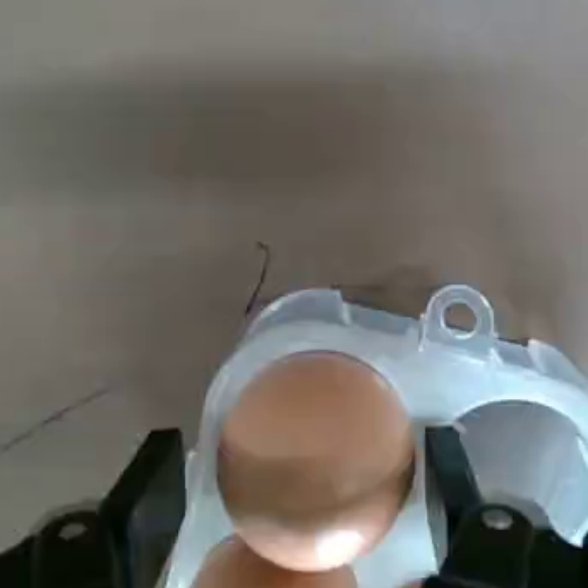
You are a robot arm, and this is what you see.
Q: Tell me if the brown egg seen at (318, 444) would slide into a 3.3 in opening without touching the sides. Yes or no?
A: Yes.
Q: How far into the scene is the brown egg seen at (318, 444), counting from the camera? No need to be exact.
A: 5 in.
